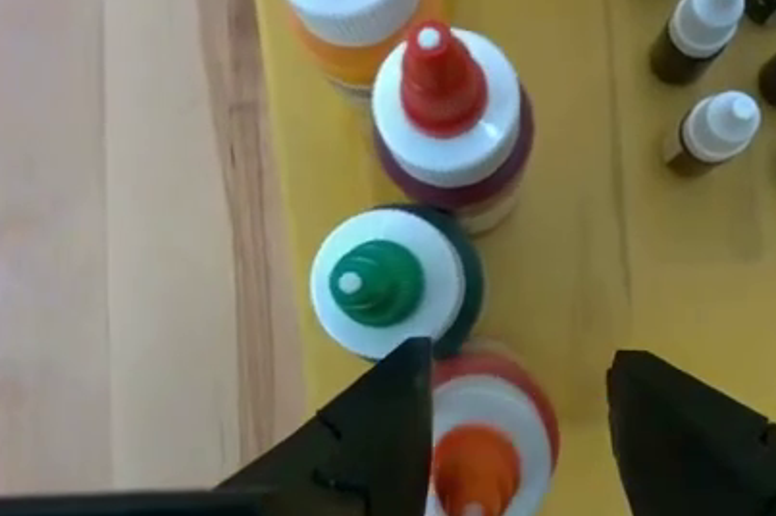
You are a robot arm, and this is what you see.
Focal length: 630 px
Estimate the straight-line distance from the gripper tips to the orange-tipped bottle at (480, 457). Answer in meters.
Around 0.017 meters, I'd say.

